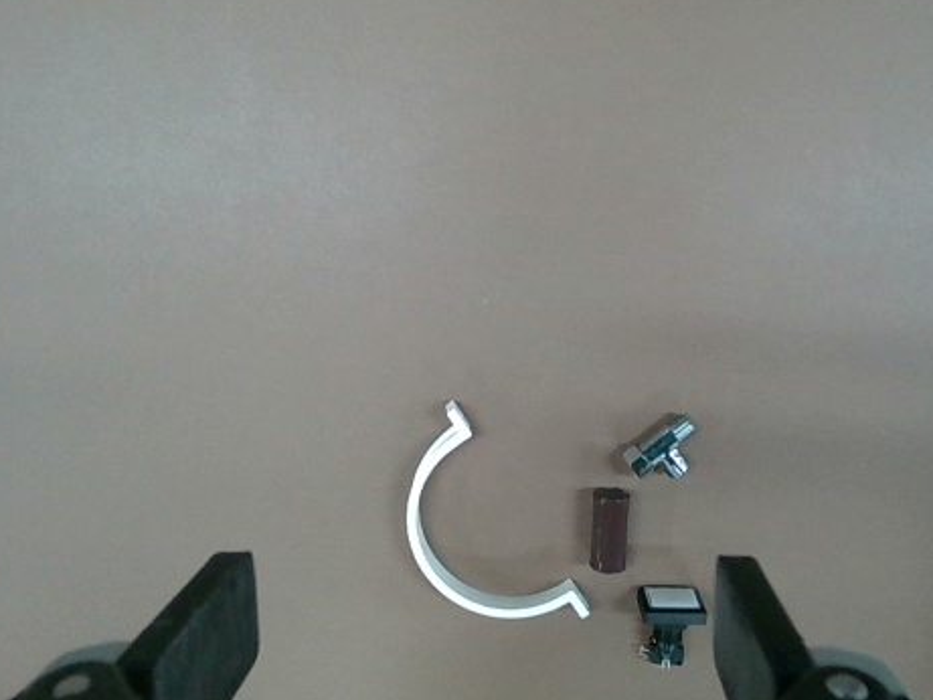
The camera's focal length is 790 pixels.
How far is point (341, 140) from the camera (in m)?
0.59
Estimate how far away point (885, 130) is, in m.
0.62
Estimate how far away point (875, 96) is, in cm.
61.3
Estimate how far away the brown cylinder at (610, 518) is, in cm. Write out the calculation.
Actual span ≈ 6.6 cm
Edge pixels: (607, 573), (612, 488)
Span in pixels = √((612 - 607)² + (573 - 488)²) = 85 px
Distance = focal length × actual span / span in pixels = 790 × 6.6 / 85 = 61.3 cm
